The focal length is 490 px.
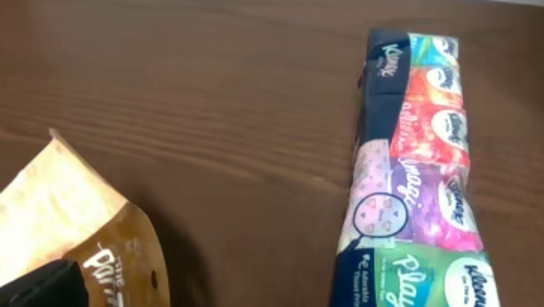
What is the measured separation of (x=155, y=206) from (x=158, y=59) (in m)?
0.189

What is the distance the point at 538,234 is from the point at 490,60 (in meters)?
0.216

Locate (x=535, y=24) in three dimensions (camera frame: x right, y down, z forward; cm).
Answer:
(29.6, -14.4, 51.2)

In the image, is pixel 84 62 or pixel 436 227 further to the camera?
pixel 84 62

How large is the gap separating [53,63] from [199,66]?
0.135m

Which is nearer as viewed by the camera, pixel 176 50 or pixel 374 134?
pixel 374 134

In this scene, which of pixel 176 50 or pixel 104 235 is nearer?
pixel 104 235

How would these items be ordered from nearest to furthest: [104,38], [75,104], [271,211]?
[271,211], [75,104], [104,38]

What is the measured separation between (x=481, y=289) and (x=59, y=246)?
0.571 ft

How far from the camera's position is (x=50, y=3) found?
0.562 metres

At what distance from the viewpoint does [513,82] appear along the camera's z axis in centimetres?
42.8

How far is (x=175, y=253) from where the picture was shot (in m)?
0.300

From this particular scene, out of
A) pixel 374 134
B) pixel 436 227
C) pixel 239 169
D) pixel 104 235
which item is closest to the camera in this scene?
pixel 104 235

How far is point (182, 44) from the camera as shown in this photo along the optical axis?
487 mm

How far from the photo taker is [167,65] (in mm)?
458

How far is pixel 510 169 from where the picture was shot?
1.128 ft

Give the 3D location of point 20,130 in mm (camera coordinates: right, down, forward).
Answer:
(-192, -19, 392)

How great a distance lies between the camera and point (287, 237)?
306 mm

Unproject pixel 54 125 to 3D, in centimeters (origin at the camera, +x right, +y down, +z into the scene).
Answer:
(-16.8, -2.3, 39.6)

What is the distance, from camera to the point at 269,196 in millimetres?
331

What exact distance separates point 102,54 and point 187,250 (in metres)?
0.255

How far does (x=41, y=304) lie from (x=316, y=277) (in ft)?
0.693

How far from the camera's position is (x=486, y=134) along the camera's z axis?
374 mm
